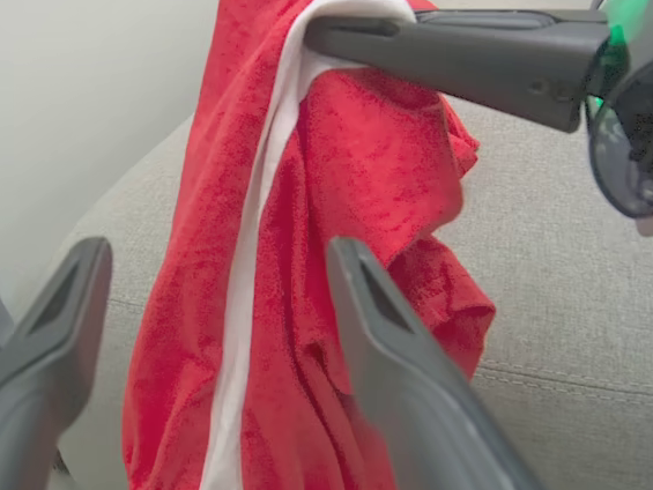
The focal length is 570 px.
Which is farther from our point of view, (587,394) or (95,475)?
(95,475)

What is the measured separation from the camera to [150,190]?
1.571ft

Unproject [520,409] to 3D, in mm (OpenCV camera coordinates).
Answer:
(101, 87, 322)

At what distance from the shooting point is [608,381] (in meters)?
0.316

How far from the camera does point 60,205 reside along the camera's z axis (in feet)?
2.651

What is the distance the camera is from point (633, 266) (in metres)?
0.356

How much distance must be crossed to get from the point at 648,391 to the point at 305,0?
0.863ft

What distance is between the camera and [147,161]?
1.812 feet

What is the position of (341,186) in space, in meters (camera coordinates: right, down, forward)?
(0.004, -0.018, 0.176)

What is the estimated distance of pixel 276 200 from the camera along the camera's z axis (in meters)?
0.174

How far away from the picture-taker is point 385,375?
8.1 centimetres

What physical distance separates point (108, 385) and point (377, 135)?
0.314 m

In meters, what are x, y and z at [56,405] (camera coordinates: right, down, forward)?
(-0.039, 0.023, 0.078)

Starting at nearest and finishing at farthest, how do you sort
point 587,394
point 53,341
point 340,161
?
point 53,341
point 340,161
point 587,394

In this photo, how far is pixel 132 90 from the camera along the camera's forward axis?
0.954m

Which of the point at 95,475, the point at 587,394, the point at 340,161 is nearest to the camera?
the point at 340,161

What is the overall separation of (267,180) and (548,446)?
0.769 ft

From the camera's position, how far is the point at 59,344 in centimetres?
7.8

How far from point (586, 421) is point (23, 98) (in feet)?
2.388

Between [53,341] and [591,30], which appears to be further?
[591,30]

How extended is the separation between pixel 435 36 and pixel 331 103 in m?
0.035

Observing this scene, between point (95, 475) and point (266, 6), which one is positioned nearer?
point (266, 6)

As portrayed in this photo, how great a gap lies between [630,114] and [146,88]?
98.2 centimetres
